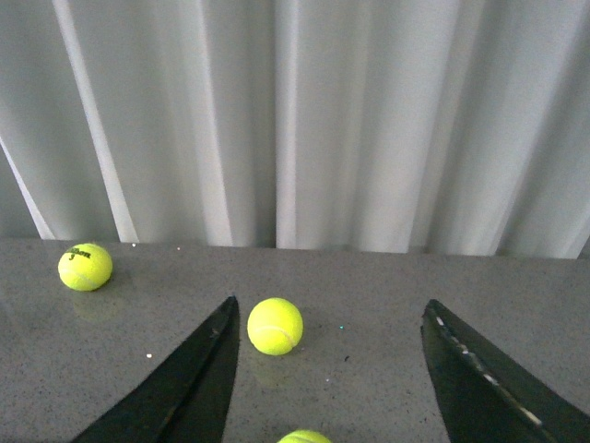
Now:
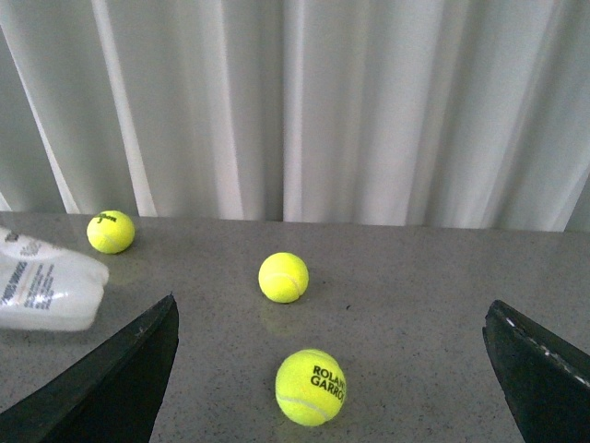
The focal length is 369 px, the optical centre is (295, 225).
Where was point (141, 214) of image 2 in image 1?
[122, 239]
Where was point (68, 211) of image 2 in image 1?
[42, 237]
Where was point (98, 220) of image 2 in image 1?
[70, 256]
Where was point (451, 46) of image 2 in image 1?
[462, 63]
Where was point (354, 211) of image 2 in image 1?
[352, 236]
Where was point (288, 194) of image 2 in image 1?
[281, 219]
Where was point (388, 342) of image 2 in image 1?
[392, 405]
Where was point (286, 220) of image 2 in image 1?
[279, 246]
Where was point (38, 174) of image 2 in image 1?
[7, 197]
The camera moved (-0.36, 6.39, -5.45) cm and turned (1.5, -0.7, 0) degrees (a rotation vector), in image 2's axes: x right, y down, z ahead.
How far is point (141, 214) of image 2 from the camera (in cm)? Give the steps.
Same point in image 1: (122, 239)
Lens distortion: small
Without the rotation = (122, 239) rotated by (-1.5, 0.7, 0) degrees = (127, 249)
Parallax in y = 249 - 214 = 35 px
Pixels from centre = 249 - 225 = 24 px
Depth = (focal length * move down - pixels from centre * move ahead) / parallax = (369 * 6.39 - 24 * (-5.45)) / 35 = (2357.91 - (-130.8)) / 35 = 2488.71 / 35 = 71.1 cm
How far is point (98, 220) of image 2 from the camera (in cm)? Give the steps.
Same point in image 1: (70, 256)
Lens distortion: small
Without the rotation = (70, 256) rotated by (-1.5, 0.7, 0) degrees = (76, 265)
Parallax in y = 265 - 220 = 45 px
Pixels from centre = 265 - 225 = 40 px
Depth = (focal length * move down - pixels from centre * move ahead) / parallax = (369 * 6.39 - 40 * (-5.45)) / 45 = (2357.91 - (-218)) / 45 = 2575.91 / 45 = 57.2 cm
